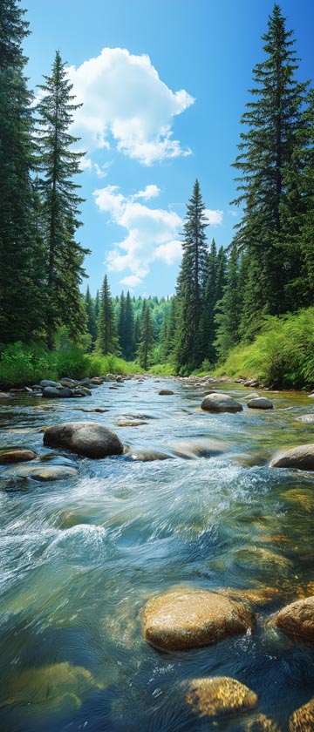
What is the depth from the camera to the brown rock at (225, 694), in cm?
133.6
